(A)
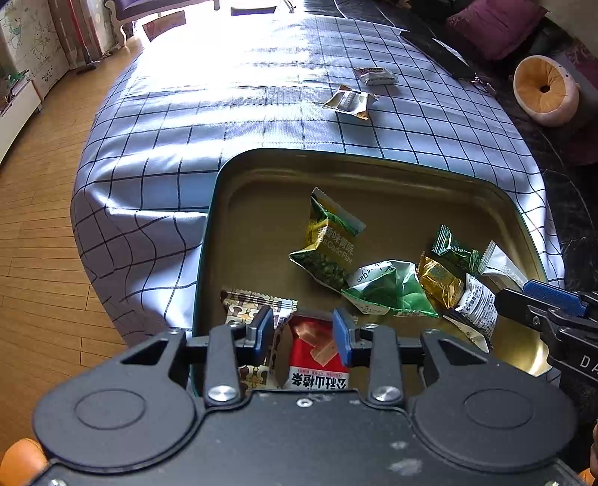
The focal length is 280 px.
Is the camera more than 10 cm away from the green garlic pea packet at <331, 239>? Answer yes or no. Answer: yes
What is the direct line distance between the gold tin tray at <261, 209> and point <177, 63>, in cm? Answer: About 32.6 cm.
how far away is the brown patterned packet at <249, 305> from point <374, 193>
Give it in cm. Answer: Estimated: 15.6 cm.
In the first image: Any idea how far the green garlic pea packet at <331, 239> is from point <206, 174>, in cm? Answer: Roughly 14.2 cm in a straight line.
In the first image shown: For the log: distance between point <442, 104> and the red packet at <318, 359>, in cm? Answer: Just about 38.5 cm.
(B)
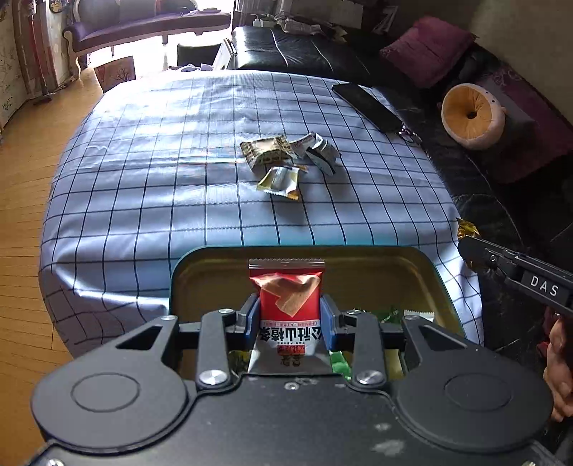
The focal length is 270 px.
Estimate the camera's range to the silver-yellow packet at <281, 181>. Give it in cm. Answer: I'd estimate 34.1 cm.
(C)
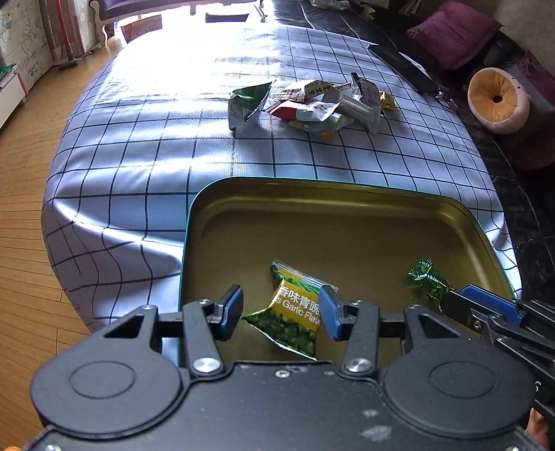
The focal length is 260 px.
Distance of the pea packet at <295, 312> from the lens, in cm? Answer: I'd say 15.7 cm.
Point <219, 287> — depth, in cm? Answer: Somewhere near 18.6 cm.
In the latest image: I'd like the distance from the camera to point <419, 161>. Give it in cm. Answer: Depth: 30.0 cm.
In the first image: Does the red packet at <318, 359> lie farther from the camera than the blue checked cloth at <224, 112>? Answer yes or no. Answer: no
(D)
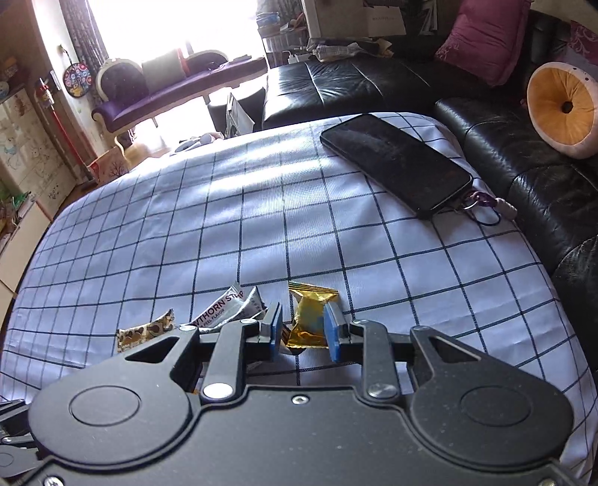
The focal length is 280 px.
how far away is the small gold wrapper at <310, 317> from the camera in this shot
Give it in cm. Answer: Close to 15.5 cm.
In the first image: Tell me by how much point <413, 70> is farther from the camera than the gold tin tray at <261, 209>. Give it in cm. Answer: 14.2 cm.
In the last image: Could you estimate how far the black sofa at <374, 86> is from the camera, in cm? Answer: Looks like 104.1 cm.
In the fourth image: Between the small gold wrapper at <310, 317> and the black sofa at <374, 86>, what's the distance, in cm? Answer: About 118.6 cm.
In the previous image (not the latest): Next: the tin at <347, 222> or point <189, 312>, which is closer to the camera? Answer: Closer: point <189, 312>
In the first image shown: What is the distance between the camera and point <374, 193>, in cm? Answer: It's 25.7 cm away.
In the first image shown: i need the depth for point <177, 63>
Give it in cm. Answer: 33.8 cm, roughly.
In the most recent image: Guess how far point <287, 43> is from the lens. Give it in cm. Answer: Roughly 183.9 cm from the viewpoint.
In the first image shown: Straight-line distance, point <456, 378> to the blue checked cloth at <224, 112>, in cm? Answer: 32.8 cm
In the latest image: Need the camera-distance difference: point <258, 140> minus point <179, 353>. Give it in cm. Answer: Point <258, 140> is farther by 26.8 cm.
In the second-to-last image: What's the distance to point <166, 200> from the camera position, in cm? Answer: The depth is 22.0 cm.
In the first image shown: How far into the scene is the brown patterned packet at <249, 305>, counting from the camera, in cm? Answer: Roughly 18.2 cm from the viewpoint.
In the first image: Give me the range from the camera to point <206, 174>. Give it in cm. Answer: Roughly 25.1 cm.
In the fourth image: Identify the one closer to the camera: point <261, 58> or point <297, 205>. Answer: Point <297, 205> is nearer the lens.
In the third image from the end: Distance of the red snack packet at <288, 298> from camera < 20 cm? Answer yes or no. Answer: yes
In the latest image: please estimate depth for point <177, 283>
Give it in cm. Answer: About 22.5 cm from the camera.
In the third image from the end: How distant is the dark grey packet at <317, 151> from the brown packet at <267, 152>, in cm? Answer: Roughly 7.1 cm.
